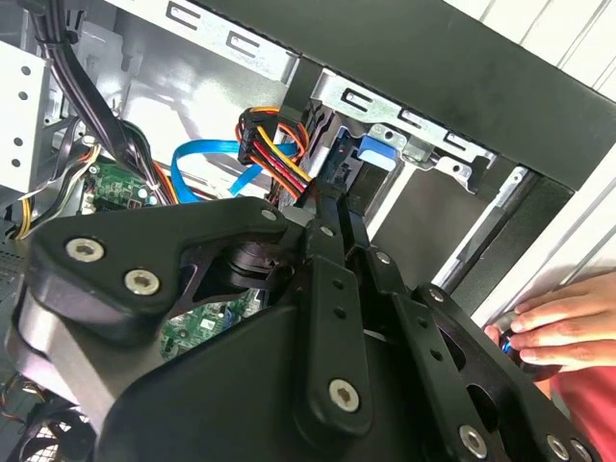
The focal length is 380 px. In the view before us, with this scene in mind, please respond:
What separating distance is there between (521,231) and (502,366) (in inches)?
3.76

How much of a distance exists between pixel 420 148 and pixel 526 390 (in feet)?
0.372

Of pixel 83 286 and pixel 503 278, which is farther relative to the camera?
pixel 503 278

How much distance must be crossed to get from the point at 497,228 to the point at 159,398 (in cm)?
16.4

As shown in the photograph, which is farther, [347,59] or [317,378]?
[347,59]

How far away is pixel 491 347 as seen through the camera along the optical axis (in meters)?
0.102

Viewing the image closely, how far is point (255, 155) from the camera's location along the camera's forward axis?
164 millimetres

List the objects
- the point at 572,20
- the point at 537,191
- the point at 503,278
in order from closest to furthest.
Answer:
the point at 537,191 < the point at 503,278 < the point at 572,20

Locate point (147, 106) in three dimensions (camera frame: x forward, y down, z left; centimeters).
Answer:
(31.0, -10.0, 12.9)

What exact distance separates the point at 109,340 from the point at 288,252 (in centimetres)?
5.5

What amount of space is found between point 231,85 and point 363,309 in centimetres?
25.0

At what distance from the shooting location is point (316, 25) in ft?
0.432

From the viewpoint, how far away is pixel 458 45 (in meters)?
0.136

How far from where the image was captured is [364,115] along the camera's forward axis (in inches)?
5.96

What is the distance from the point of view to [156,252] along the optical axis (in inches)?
3.00

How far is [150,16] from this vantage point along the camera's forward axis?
13.3 cm

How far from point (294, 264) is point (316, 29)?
83 mm

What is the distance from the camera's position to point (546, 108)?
14.7 centimetres

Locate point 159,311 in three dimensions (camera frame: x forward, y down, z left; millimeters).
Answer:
(66, 14, 26)

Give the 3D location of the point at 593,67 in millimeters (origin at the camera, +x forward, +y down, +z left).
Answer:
(309, -132, -236)

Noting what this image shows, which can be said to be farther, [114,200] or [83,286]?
[114,200]

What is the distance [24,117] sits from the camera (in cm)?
15.4

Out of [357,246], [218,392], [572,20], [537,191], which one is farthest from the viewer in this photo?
[572,20]
